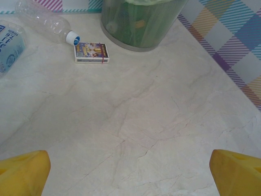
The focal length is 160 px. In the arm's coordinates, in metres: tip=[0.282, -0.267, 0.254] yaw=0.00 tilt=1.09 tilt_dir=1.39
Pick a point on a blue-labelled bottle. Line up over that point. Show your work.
Blue-labelled bottle: pixel (8, 45)
Where the gripper would land: (87, 192)
Error right in the picture ≈ -0.193 m
Error up in the picture ≈ 0.245 m
Picture right, in the arm's axes = (cos(yaw), sin(yaw)) = (cos(0.00), sin(0.00)) = (1.000, 0.000)
Picture up, in the arm's axes = (-sin(yaw), cos(yaw)) = (0.000, 1.000)
Move = error right × picture right + error up × picture up = -0.193 × (1.000, 0.000) + 0.245 × (0.000, 1.000) = (-0.193, 0.245) m
New position = tip + move = (0.282, -0.267) + (-0.193, 0.245) = (0.089, -0.022) m
Length of the move = √((-0.193)² + 0.245²) = 0.312 m
Lined up before moving (within 0.02 m)? 0.312 ≥ 0.02, so no
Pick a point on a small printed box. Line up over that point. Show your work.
Small printed box: pixel (91, 53)
Where the gripper would land: (87, 192)
Error right in the picture ≈ -0.032 m (measured parallel to the ground, though from here the point appears right of the landing spot)
Error up in the picture ≈ 0.309 m
Picture right, in the arm's axes = (cos(yaw), sin(yaw)) = (cos(0.00), sin(0.00)) = (1.000, 0.000)
Picture up, in the arm's axes = (-sin(yaw), cos(yaw)) = (0.000, 1.000)
Move = error right × picture right + error up × picture up = -0.032 × (1.000, 0.000) + 0.309 × (0.000, 1.000) = (-0.032, 0.309) m
New position = tip + move = (0.282, -0.267) + (-0.032, 0.309) = (0.250, 0.042) m
Length of the move = √((-0.032)² + 0.309²) = 0.311 m
Lined up before moving (within 0.02 m)? 0.311 ≥ 0.02, so no
